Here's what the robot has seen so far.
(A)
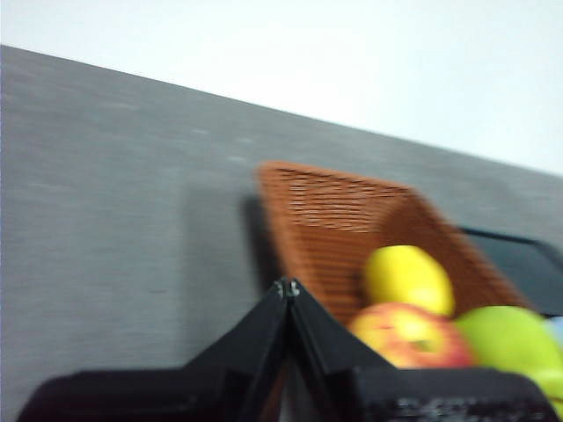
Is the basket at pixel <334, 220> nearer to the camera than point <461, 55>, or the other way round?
The basket at pixel <334, 220>
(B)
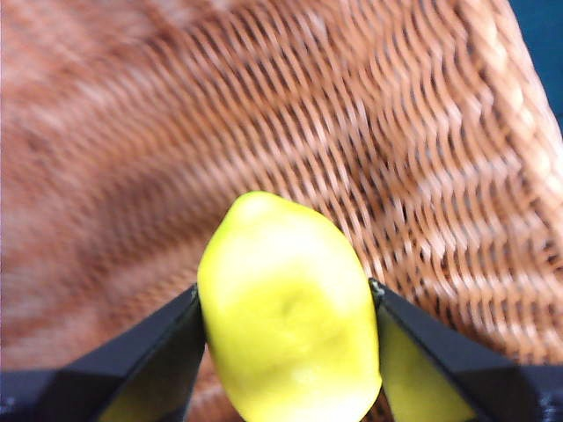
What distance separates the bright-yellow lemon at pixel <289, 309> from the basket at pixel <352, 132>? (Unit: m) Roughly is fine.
0.09 meters
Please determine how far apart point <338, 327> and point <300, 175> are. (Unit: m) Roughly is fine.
0.08 meters
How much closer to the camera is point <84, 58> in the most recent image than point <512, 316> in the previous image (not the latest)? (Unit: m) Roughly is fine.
0.10 meters
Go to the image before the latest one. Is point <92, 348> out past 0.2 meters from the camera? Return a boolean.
True
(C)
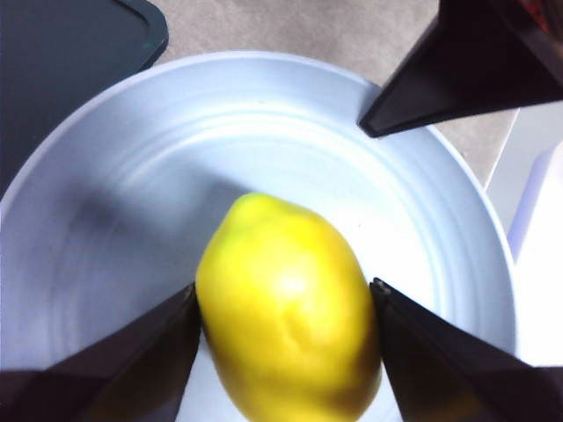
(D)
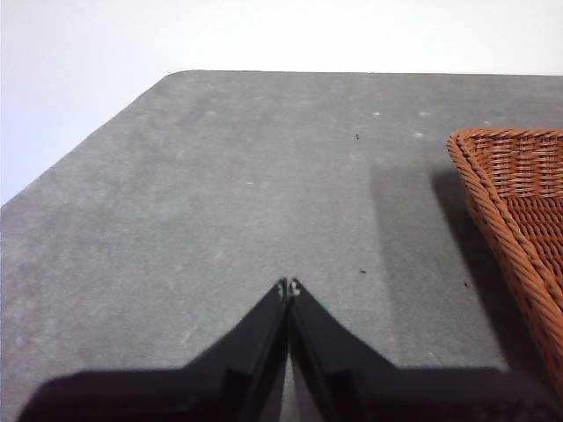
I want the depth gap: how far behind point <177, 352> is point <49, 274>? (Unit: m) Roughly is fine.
0.06 meters
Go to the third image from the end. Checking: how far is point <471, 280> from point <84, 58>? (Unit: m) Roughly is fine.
0.18 meters
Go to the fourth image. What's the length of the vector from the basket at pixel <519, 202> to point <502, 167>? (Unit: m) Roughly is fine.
0.03 meters
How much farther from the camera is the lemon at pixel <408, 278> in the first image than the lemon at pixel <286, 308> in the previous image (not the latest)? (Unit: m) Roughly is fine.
0.19 meters
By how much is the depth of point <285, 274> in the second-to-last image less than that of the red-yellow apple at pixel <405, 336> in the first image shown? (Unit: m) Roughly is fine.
0.11 meters
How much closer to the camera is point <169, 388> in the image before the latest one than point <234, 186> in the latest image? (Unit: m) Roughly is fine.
0.30 meters
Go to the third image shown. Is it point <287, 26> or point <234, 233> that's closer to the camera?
Point <234, 233>
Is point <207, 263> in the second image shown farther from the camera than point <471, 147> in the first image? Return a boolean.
False
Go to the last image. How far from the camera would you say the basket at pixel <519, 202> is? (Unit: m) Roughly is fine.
0.35 meters
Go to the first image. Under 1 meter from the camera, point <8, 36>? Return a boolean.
True
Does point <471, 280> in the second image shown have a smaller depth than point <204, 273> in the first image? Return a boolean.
True
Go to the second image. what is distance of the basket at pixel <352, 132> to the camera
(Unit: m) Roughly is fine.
0.17 meters
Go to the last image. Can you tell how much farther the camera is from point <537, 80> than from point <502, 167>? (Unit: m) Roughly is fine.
0.30 meters
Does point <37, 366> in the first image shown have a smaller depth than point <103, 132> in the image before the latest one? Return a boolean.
False
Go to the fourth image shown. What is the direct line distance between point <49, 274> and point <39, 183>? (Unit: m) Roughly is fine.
0.16 meters
